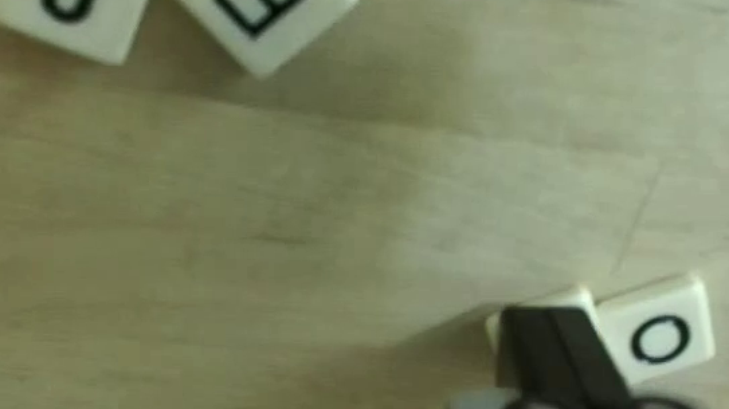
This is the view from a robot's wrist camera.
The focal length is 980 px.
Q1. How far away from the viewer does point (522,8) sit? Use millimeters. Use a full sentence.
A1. From the lens, point (522,8) is about 141 millimeters away.

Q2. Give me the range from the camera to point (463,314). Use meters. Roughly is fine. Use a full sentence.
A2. The camera is separated from point (463,314) by 0.17 meters.

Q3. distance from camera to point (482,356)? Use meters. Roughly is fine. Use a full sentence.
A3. The camera is separated from point (482,356) by 0.18 meters.

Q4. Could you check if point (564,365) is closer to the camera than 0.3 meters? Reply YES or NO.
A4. YES.

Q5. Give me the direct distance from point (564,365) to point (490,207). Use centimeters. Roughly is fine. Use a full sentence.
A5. The vector from point (564,365) to point (490,207) has a length of 3 centimeters.

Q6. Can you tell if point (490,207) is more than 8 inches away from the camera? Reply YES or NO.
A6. NO.

